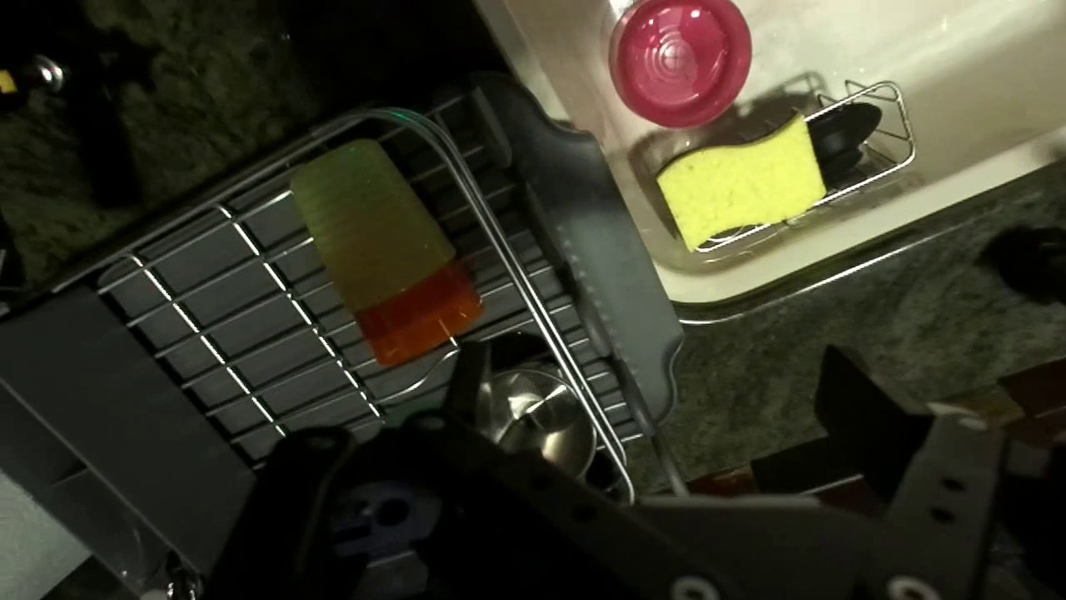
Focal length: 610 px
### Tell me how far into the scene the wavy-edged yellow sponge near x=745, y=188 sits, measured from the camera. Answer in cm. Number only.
47.5

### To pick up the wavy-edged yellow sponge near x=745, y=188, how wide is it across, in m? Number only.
0.069

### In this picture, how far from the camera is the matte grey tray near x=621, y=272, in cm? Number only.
43.6

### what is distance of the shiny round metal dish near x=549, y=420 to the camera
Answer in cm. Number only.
43.5

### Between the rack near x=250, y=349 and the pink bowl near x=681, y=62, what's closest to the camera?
rack

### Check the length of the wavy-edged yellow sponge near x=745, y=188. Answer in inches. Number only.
4.5

